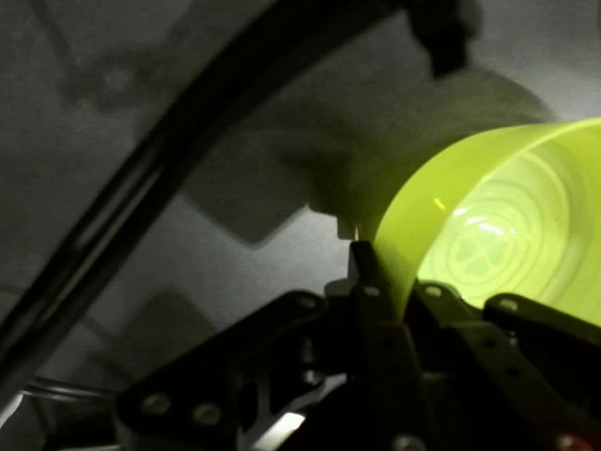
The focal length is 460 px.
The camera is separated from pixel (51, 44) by 178 millimetres.
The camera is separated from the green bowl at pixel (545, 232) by 189 millimetres.
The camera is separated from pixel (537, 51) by 173 millimetres.
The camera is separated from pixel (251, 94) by 182 millimetres.
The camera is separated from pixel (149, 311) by 224 millimetres.
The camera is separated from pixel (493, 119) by 183 millimetres.
